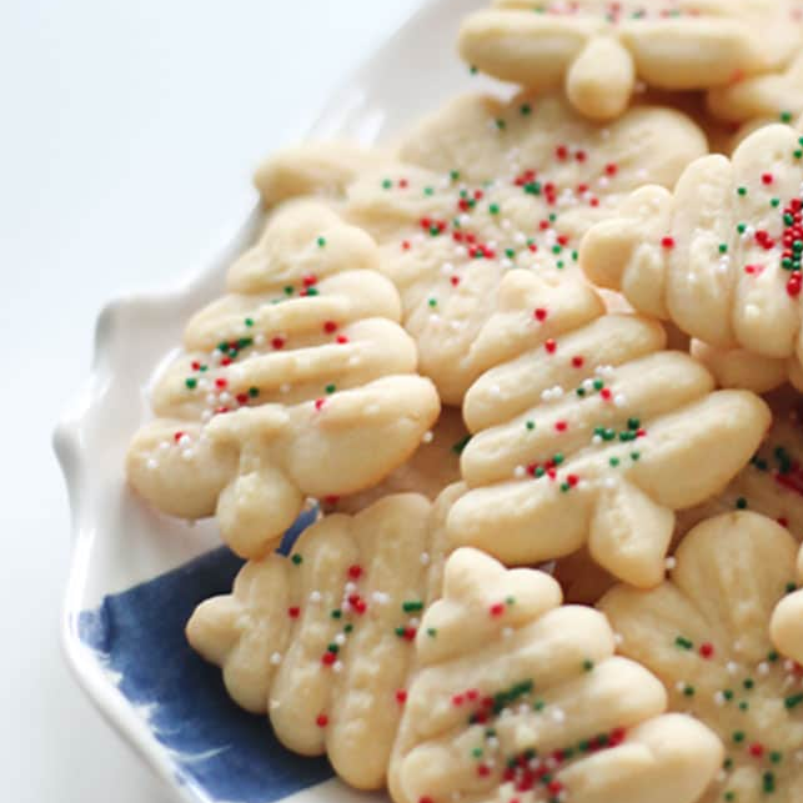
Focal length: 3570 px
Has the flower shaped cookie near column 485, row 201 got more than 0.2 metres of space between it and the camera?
Yes

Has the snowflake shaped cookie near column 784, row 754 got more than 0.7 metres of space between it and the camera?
No

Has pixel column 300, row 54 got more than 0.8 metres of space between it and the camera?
No

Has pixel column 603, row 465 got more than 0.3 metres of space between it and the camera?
Yes

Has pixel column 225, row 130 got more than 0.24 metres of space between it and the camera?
Yes

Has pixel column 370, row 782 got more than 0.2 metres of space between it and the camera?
Yes

